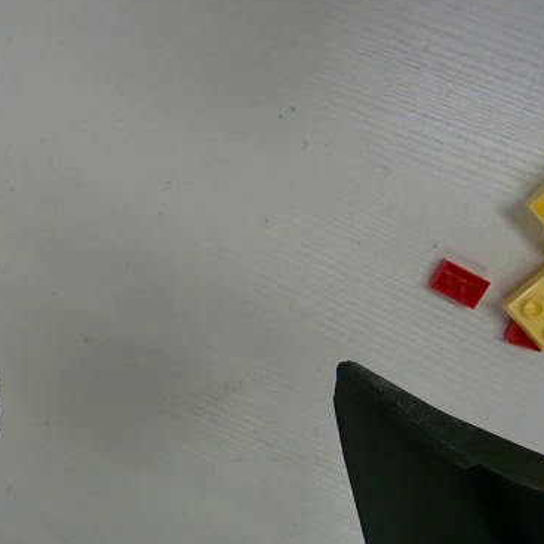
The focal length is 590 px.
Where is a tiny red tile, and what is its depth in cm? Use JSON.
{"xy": [454, 282], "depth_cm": 29.3}
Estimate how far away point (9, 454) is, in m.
0.389
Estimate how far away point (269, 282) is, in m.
0.323
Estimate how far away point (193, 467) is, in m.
0.356
